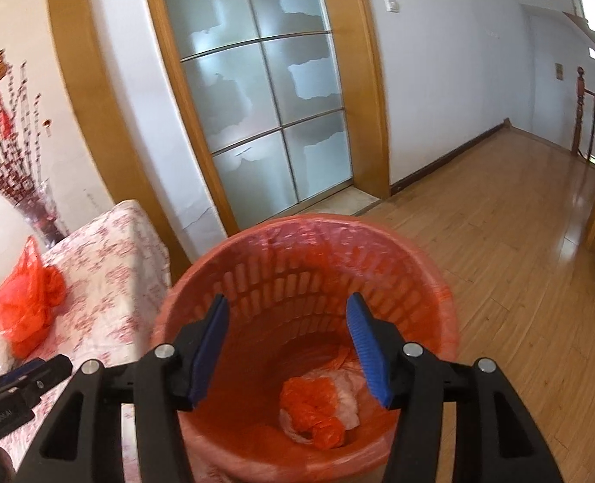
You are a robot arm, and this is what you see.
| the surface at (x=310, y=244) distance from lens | 33.1 cm |
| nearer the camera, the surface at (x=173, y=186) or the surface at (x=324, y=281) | the surface at (x=324, y=281) |
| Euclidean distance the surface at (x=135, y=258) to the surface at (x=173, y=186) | 69.4 cm |
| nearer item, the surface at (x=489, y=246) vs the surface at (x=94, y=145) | the surface at (x=94, y=145) |
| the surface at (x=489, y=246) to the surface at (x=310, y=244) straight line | 130.2 cm |
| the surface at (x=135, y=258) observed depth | 33.1 cm |
